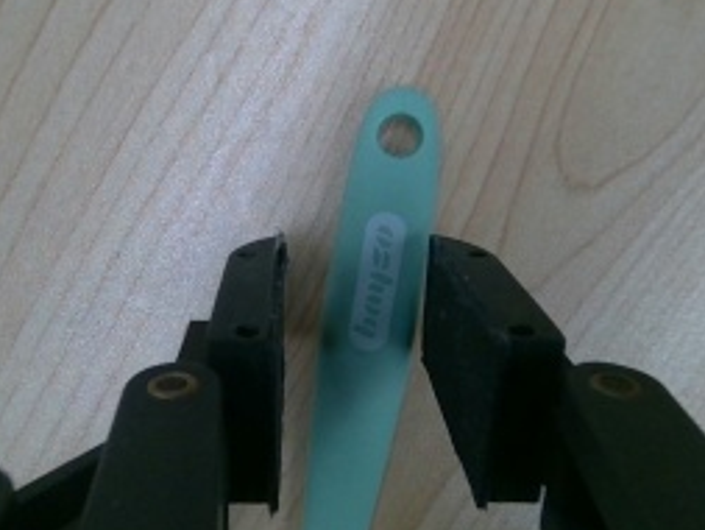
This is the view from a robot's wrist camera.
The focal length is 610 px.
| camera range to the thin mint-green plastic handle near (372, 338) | 0.099 metres |
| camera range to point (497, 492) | 0.079 metres |
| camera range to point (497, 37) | 0.113 metres |
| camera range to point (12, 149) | 0.111 metres |
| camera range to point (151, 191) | 0.113 metres |
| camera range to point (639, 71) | 0.115 metres |
